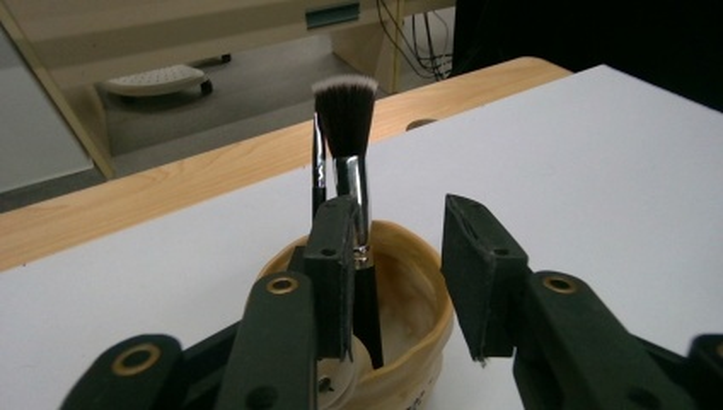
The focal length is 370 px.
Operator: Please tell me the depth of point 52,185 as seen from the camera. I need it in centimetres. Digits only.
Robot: 117.8
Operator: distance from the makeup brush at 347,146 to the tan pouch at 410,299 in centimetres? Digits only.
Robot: 7.8
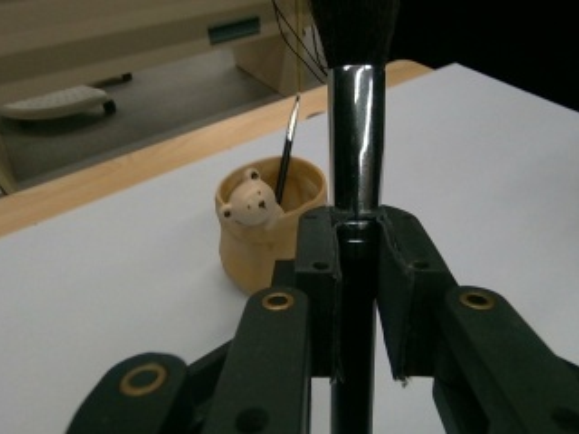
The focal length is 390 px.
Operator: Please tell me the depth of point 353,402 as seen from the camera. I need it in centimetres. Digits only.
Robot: 9.0
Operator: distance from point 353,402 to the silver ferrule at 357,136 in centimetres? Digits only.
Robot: 6.0
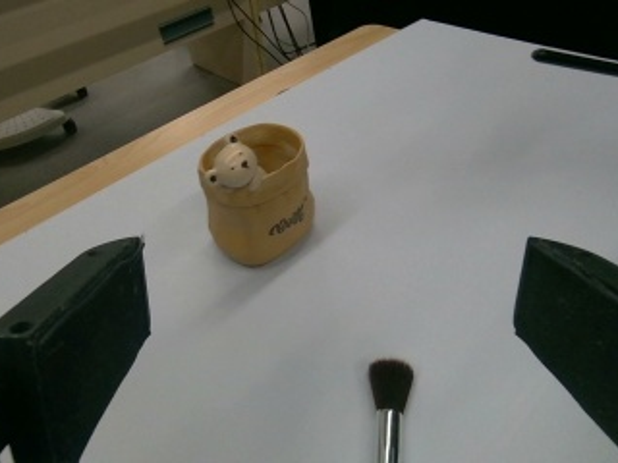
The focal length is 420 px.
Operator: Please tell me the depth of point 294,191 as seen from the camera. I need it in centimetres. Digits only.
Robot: 29.5
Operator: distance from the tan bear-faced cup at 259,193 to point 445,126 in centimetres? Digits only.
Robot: 24.3
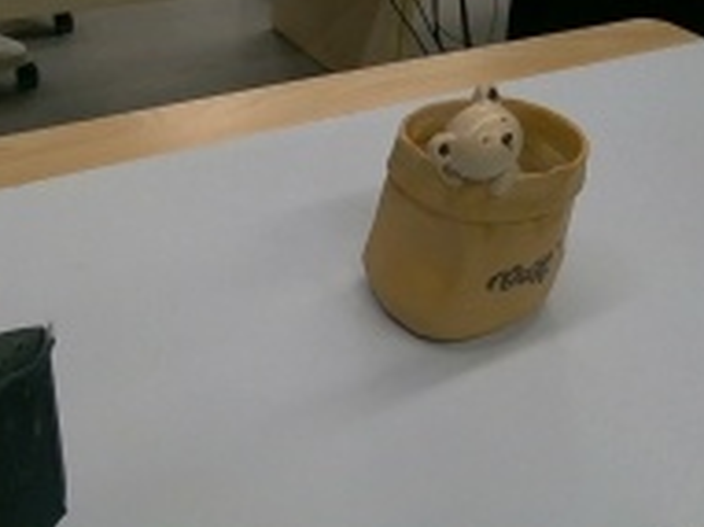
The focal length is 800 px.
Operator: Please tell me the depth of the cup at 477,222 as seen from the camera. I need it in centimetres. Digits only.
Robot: 30.1
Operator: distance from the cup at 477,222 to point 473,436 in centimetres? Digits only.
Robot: 7.9
